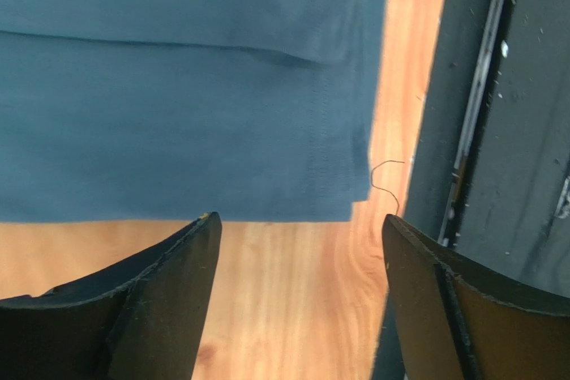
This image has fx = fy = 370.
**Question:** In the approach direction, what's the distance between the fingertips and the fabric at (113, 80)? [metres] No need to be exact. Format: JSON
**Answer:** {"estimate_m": 0.07}

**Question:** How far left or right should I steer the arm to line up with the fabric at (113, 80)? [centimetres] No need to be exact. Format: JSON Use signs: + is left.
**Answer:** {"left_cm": 9}

